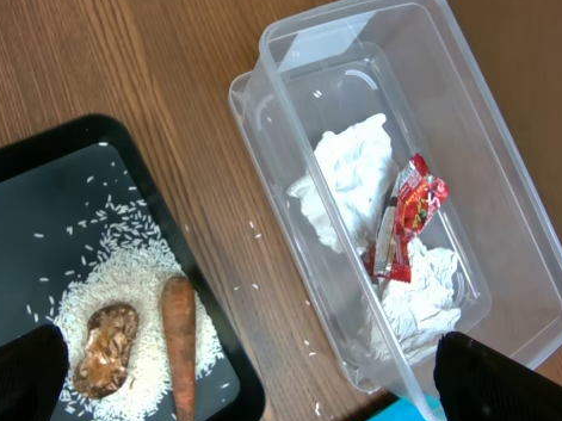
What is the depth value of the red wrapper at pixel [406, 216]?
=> Roughly 38 centimeters
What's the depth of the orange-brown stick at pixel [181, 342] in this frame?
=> Roughly 29 centimeters
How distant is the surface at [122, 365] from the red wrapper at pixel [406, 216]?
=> Roughly 28 centimeters
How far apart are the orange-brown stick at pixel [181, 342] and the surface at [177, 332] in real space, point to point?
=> Roughly 1 centimeter
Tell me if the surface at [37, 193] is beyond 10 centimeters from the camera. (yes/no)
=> Yes
